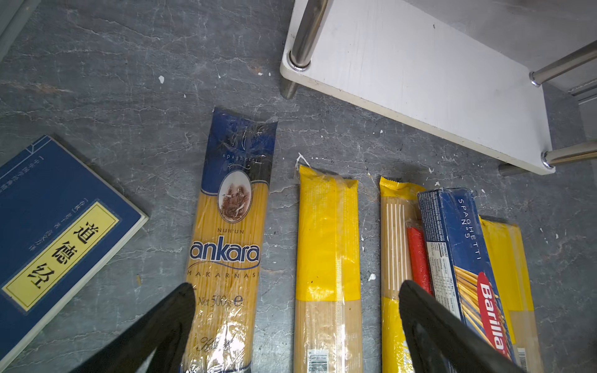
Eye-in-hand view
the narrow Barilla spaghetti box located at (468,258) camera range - 245 millimeters
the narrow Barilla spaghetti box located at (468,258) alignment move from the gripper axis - right 202 millimeters; down 102 millimeters
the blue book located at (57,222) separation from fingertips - 255 millimeters
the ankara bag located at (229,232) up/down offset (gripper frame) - down 66 millimeters
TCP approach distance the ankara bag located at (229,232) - 119 millimeters
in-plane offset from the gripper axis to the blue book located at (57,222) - left 230 millimeters; down 39 millimeters
